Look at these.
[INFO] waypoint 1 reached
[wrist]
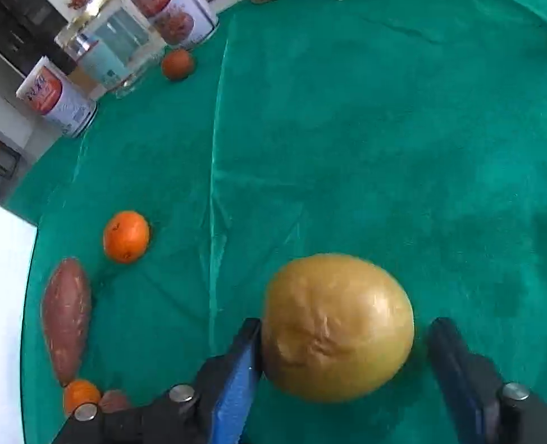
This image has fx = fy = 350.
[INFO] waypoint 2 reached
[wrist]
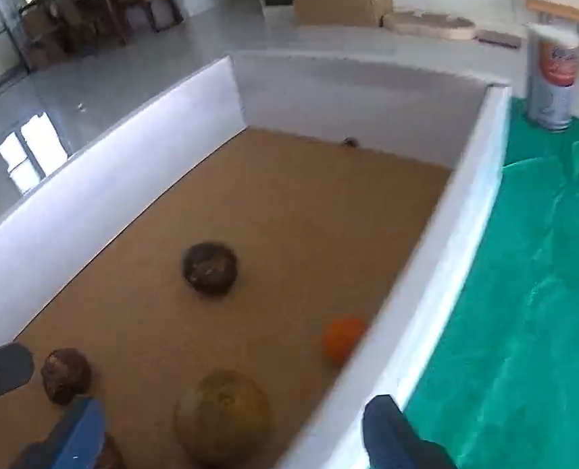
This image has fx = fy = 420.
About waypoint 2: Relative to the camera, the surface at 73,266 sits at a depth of 34.2 centimeters.
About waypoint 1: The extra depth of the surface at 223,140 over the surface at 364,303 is 13.2 centimeters.
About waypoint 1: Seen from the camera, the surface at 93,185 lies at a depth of 31.3 centimeters.
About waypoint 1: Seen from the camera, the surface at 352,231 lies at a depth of 14.7 centimeters.
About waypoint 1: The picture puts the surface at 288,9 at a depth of 28.3 centimeters.
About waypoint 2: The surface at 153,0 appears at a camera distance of 355.7 centimeters.
